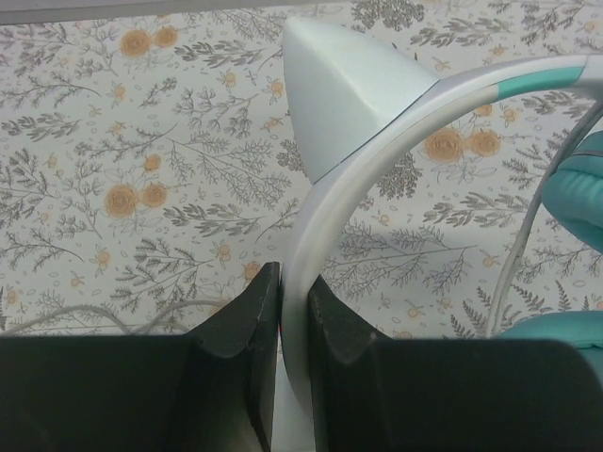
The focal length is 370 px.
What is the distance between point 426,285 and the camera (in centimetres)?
36.1

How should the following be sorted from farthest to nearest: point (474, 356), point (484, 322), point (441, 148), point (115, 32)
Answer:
1. point (115, 32)
2. point (441, 148)
3. point (484, 322)
4. point (474, 356)

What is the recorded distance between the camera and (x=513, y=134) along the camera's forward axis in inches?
14.86

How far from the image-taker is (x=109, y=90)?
44.9 cm

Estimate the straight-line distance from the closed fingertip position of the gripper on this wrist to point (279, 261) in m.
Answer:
0.23

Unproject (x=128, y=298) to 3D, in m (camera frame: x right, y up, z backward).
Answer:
(-0.179, -0.074, -0.397)

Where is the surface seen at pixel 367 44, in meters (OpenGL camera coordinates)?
(0.022, 0.055, -0.110)

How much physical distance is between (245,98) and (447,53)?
229 mm

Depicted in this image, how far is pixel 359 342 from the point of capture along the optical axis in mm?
74

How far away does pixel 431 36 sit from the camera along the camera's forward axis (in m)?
0.41

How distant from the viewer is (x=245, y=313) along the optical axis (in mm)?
94

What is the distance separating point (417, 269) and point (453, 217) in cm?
6.5

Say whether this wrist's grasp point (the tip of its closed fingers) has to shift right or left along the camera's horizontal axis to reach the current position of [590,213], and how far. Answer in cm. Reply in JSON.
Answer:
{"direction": "right", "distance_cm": 10.0}

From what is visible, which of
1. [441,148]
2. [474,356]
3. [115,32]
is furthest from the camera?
[115,32]

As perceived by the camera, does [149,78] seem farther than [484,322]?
Yes

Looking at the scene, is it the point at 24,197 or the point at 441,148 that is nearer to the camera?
the point at 441,148

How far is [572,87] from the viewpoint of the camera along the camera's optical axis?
0.10 m

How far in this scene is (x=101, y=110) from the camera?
44.5cm

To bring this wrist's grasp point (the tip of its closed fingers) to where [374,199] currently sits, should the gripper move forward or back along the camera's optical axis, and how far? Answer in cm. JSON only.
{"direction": "forward", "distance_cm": 23.4}

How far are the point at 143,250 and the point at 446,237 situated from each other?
31.9 centimetres

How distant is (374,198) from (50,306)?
0.37 m

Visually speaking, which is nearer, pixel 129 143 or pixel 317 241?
pixel 317 241

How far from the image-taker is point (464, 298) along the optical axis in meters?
0.35

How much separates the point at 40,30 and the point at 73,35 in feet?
0.17

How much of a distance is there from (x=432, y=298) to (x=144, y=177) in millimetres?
337

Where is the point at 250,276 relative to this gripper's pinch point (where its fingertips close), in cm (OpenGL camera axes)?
(-4.4, -3.1, -23.5)

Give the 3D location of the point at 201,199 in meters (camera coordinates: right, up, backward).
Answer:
(-0.102, 0.033, -0.407)
